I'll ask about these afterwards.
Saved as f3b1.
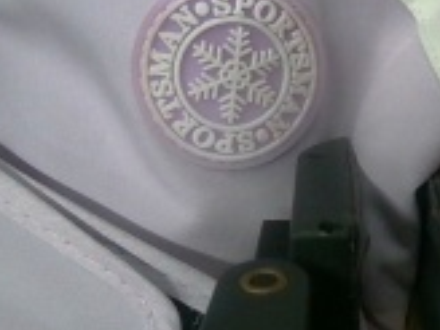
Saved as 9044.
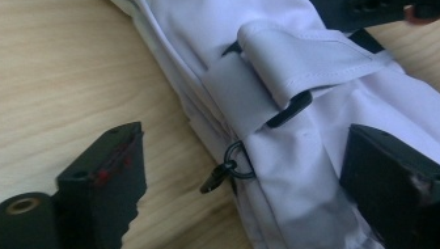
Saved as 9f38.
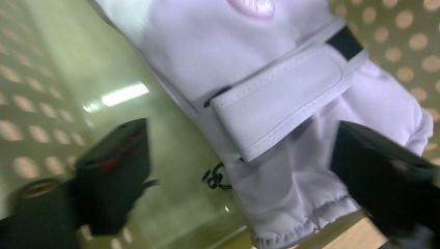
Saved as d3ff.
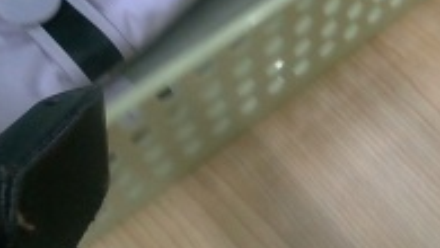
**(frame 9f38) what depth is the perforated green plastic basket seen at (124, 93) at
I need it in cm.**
14.6 cm

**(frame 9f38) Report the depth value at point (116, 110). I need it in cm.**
14.3 cm

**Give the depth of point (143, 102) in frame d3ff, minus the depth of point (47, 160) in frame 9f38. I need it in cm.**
6.2 cm

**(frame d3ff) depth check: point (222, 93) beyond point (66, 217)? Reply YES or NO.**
YES

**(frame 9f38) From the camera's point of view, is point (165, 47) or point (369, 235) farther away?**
Point (369, 235)

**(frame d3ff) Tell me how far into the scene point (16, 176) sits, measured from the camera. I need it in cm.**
6.7 cm

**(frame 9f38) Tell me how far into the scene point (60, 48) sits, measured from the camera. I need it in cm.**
14.3 cm

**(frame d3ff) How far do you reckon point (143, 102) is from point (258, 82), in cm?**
6.1 cm

